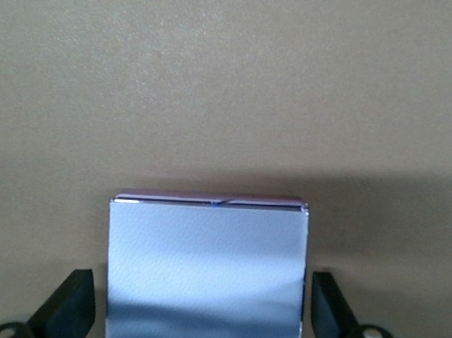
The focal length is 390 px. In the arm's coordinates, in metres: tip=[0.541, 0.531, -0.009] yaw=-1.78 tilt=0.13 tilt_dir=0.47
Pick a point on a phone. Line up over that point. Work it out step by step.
Phone: pixel (205, 284)
Spot straight below the gripper: (207, 282)
Offset right in the picture ≈ 0.004 m
Offset up in the picture ≈ 0.010 m
Picture right, in the arm's axes = (cos(yaw), sin(yaw)) = (cos(-1.78), sin(-1.78)) = (-0.208, -0.978)
Picture up, in the arm's axes = (-sin(yaw), cos(yaw)) = (0.978, -0.208)
Move = offset right * picture right + offset up * picture up = 0.004 * (-0.208, -0.978) + 0.010 * (0.978, -0.208) = (0.009, -0.006) m
New position = tip + move = (0.541, 0.531) + (0.009, -0.006) = (0.550, 0.525) m
Length of the move = sqrt(0.009^2 + (-0.006)^2) = 0.011 m
Lined up before the move (within 0.02 m)? 0.011 < 0.02, so yes
